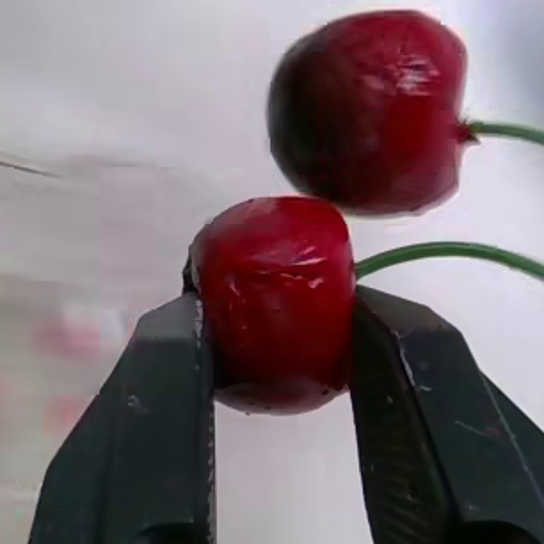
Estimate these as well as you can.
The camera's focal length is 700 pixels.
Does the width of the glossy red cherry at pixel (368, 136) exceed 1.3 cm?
yep
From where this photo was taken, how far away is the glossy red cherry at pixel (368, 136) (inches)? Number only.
3.5
